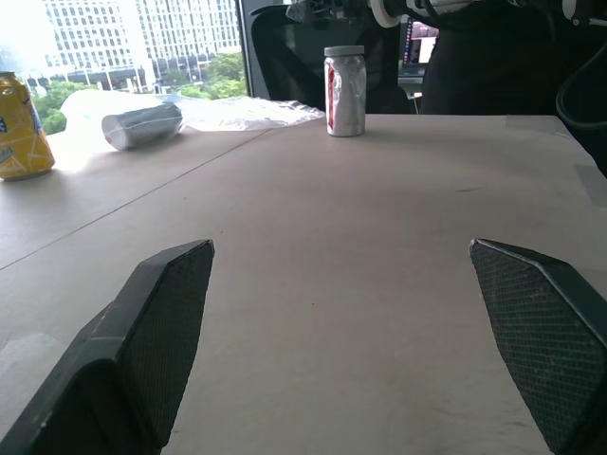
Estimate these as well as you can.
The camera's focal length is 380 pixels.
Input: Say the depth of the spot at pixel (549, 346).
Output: 69 mm.
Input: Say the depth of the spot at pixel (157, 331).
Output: 67 mm.
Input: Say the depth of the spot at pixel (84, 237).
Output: 275 mm.
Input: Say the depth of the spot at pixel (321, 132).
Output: 533 mm.
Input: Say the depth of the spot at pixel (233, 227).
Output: 273 mm.
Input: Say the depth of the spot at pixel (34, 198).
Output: 365 mm.
